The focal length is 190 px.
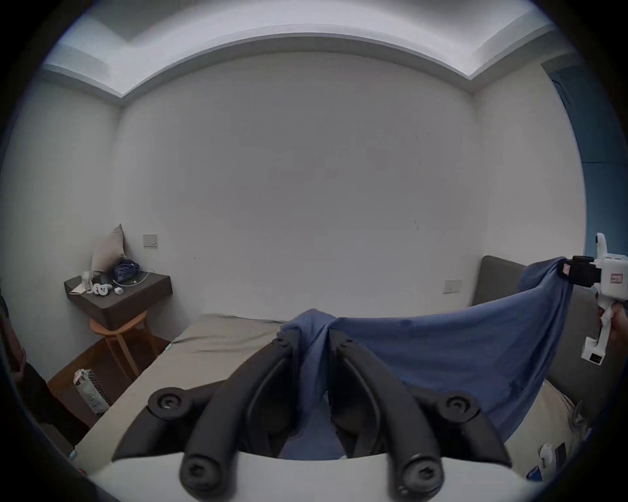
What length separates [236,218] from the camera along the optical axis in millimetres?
998

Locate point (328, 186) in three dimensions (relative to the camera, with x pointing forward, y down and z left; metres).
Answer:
(0.965, -0.354, -0.075)

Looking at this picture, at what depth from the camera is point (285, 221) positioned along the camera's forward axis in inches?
39.41

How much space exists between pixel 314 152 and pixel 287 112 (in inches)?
12.24

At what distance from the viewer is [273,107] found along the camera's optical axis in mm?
873

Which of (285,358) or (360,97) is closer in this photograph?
(285,358)

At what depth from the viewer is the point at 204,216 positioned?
3.265ft

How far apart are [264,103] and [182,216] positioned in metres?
0.88

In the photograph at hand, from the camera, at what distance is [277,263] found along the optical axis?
1044 millimetres

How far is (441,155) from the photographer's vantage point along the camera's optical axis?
0.91m

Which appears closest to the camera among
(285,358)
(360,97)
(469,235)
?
(285,358)

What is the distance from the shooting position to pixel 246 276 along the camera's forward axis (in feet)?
3.48

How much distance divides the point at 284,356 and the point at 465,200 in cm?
142.3

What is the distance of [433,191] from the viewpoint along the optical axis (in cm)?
95.9

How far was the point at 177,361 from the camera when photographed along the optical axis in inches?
24.15

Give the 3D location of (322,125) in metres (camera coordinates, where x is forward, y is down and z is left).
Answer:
(0.898, -0.715, -0.043)

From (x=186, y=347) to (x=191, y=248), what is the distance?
61.3cm

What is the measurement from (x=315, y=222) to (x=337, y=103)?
745 millimetres

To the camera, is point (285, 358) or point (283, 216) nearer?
point (285, 358)

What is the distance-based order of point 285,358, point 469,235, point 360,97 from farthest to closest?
point 469,235
point 360,97
point 285,358

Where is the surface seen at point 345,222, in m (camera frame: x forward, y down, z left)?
(1.001, -0.161, -0.169)

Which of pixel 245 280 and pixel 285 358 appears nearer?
pixel 285 358

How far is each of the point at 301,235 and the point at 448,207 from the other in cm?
95.5
